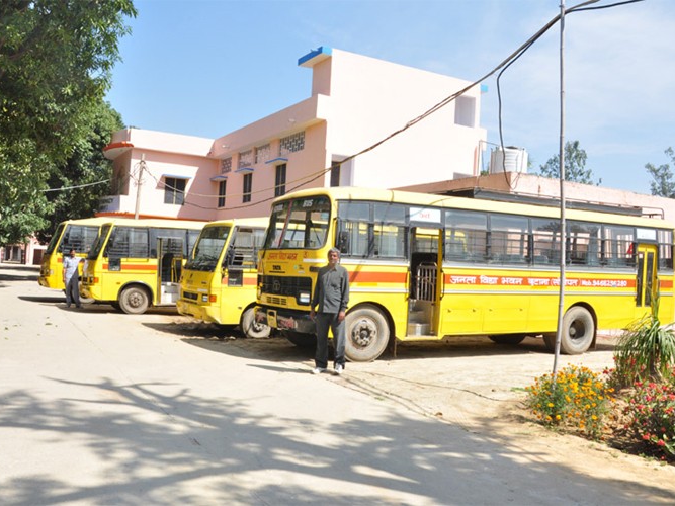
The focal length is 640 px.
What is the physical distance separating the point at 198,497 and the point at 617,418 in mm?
5068

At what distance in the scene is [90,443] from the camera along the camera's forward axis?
5155mm

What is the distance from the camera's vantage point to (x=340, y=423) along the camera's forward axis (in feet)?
21.1

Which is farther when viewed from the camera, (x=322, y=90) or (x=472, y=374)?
(x=322, y=90)

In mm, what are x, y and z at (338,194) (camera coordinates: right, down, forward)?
(16, -929, 10242)

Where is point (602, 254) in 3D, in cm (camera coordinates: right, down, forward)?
(538, 3, 1304)

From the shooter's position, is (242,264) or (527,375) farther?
(242,264)

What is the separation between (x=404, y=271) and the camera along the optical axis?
10.7m

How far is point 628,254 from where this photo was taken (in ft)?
44.1

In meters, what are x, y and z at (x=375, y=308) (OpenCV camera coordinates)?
(0.63, 0.91, 10.56)

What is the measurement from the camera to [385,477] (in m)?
4.84

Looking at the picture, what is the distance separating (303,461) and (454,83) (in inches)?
979

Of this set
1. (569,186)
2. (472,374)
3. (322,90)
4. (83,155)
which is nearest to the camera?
(472,374)

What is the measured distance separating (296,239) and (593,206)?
6.98 meters

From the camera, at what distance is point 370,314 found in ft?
34.3

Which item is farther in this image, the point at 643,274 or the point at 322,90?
the point at 322,90

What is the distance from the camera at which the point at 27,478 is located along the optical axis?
4.31 metres

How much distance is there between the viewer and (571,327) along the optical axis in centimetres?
1298

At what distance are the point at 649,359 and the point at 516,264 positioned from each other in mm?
4086

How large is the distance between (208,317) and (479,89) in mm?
20427

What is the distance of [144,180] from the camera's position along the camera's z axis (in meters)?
31.9

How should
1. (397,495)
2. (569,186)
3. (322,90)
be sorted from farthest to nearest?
(322,90)
(569,186)
(397,495)

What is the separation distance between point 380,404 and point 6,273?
40.6 m
